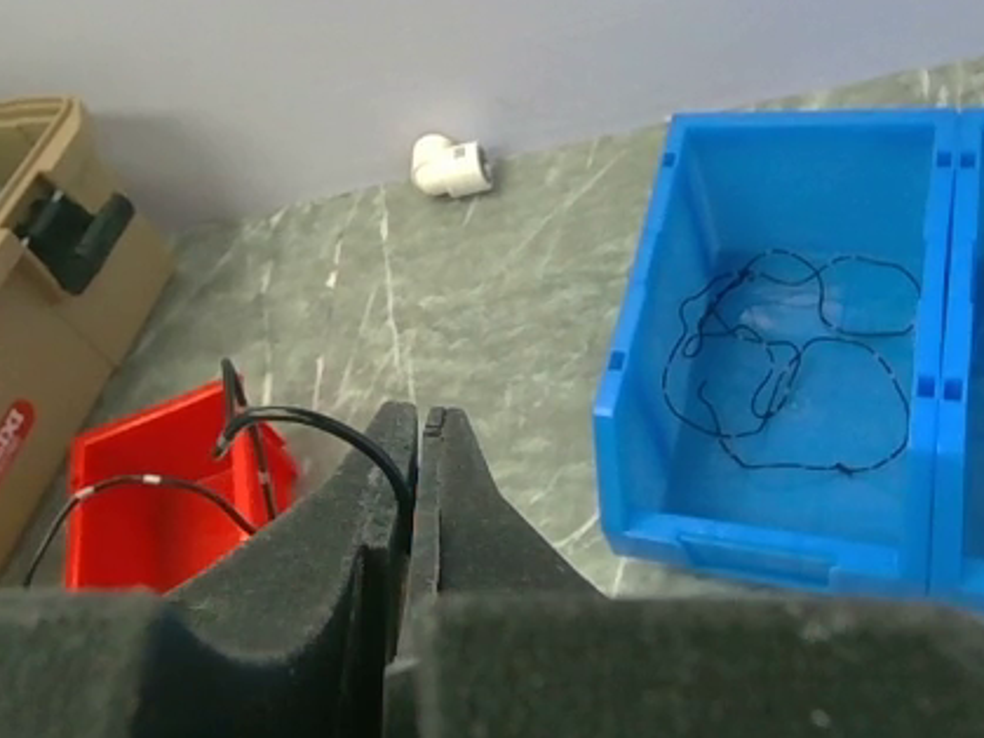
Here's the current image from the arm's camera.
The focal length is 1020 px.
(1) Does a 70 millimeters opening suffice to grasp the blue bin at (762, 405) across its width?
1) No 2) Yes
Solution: 1
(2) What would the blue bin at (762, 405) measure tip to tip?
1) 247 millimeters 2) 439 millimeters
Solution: 1
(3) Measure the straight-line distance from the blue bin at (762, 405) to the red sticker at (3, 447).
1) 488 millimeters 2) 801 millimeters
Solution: 1
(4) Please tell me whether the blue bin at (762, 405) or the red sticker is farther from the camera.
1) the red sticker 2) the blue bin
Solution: 1
